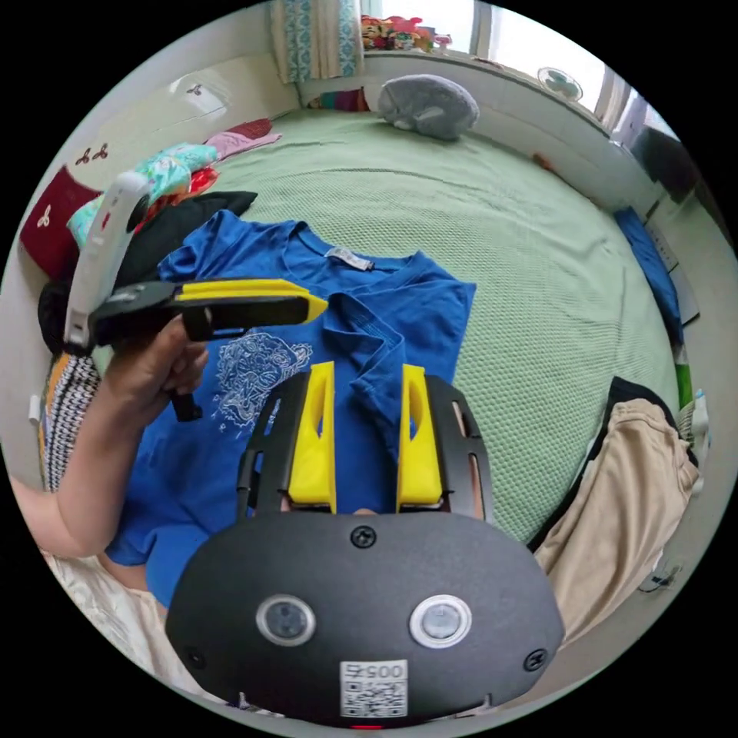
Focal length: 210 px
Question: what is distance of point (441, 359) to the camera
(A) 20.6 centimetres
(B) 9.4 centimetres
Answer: (A)

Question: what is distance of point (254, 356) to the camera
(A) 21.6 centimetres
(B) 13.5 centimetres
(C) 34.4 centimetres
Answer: (A)

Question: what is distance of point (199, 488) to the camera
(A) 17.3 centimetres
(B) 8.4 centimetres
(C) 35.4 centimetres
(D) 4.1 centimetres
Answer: (A)

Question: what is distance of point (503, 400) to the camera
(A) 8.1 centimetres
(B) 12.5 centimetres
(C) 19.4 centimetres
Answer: (C)

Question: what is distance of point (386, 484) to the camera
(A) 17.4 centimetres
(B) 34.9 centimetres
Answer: (A)

